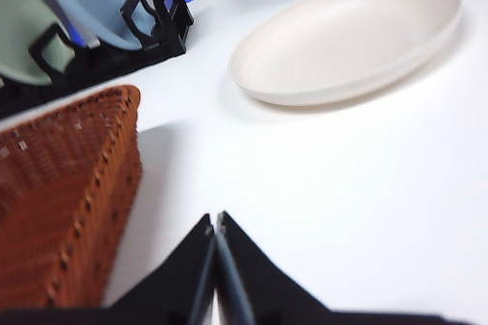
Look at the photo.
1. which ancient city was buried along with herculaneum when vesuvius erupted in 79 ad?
pompeii
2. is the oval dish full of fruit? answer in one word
no
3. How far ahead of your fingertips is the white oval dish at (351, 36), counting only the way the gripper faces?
About 32.1 cm.
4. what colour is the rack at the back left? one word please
black
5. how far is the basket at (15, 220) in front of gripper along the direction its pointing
23.6 cm more.
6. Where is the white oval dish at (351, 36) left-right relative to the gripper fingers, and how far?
Approximately 12.8 cm right.
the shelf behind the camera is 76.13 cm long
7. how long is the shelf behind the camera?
76.13 cm
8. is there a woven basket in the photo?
yes, there is
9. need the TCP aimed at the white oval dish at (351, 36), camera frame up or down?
Up.
